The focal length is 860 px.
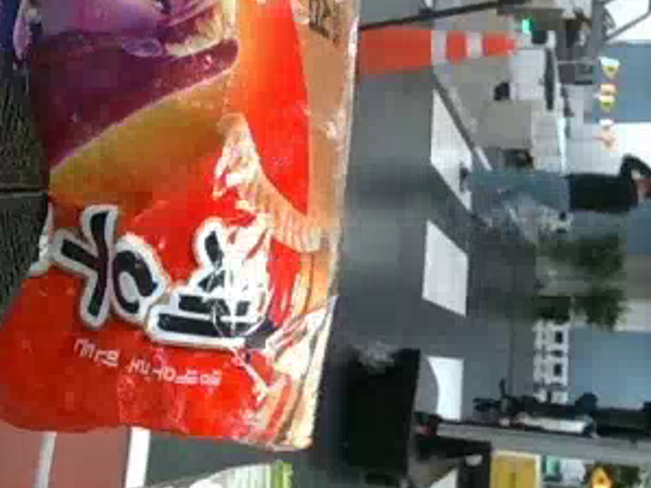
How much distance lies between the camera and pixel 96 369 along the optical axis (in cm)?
16.9

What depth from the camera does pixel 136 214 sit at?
168mm

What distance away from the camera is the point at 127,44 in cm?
16.6

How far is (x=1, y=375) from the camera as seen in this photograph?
17.0cm

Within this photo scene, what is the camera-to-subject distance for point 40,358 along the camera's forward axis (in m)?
0.169

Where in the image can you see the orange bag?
(218, 105)

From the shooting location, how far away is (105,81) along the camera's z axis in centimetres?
16.6
